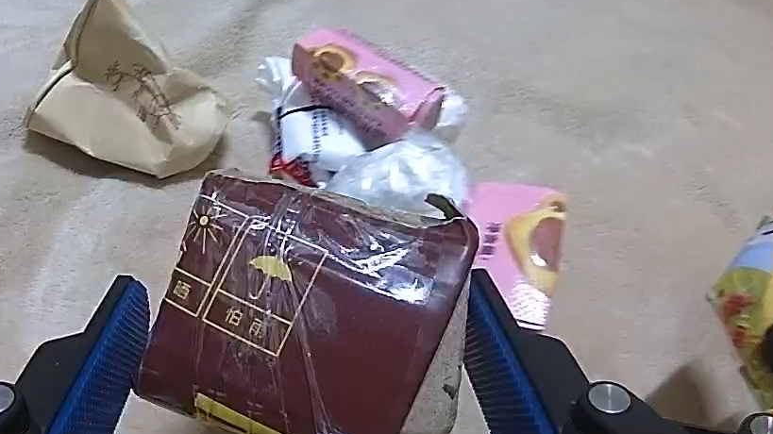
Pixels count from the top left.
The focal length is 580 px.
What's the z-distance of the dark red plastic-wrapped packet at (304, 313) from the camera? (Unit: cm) 10.0 centimetres.
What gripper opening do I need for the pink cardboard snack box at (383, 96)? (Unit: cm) 3.1 centimetres.
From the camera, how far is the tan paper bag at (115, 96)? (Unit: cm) 25.3 centimetres.
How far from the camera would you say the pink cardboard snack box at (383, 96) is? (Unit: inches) 9.0 inches.
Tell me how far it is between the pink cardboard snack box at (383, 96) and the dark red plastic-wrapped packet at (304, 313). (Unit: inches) 5.6 inches.
